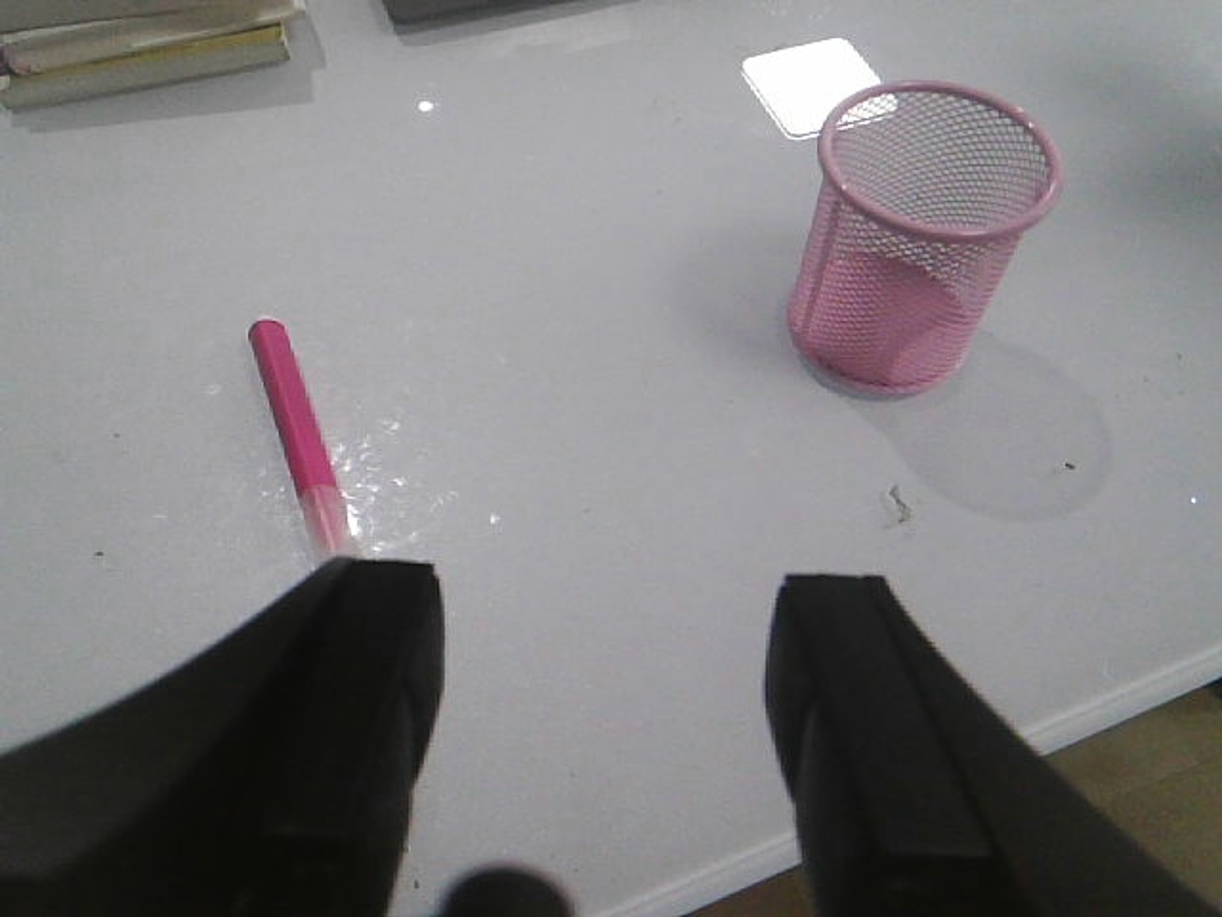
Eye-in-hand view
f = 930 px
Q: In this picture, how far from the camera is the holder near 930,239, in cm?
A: around 33 cm
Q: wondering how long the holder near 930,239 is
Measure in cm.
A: around 12 cm
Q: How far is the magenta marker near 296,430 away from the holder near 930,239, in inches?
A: around 10 in
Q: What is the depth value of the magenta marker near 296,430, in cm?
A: around 38 cm
